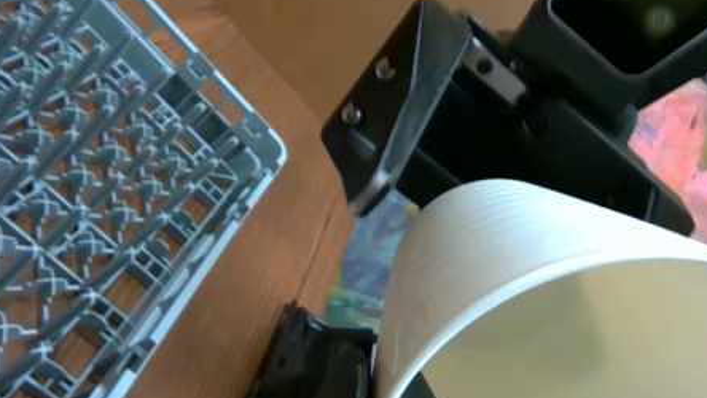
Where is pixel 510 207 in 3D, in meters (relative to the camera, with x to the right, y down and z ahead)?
(0.034, 0.002, 0.109)

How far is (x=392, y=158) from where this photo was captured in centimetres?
13.6

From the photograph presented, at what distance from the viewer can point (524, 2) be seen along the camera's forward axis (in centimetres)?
78.5

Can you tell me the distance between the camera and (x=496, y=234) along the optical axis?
0.312 feet

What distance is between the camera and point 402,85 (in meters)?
0.15

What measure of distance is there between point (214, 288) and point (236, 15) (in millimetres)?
522

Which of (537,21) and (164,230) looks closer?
(537,21)

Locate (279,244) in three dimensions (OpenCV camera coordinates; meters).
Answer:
(-0.101, 0.062, 0.718)

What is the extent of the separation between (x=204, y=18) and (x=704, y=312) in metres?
0.86

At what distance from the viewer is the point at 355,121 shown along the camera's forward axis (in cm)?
17.2

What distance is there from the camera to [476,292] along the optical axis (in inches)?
2.98

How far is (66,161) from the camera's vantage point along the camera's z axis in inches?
20.69

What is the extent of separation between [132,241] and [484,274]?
0.52 m

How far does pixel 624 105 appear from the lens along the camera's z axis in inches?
7.03

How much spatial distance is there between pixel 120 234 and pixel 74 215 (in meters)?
0.05

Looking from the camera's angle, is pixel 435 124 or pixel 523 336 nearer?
pixel 523 336

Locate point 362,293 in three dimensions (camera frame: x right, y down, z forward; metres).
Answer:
(0.021, 0.214, 1.178)

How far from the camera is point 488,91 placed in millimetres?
191

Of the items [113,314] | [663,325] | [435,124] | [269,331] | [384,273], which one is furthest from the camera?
[384,273]

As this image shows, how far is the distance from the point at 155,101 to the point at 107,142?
0.11 m

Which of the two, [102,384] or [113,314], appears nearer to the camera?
[102,384]

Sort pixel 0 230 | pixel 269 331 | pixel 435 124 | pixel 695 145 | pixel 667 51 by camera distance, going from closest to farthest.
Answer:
1. pixel 667 51
2. pixel 435 124
3. pixel 0 230
4. pixel 269 331
5. pixel 695 145

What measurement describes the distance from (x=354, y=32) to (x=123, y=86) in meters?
0.40
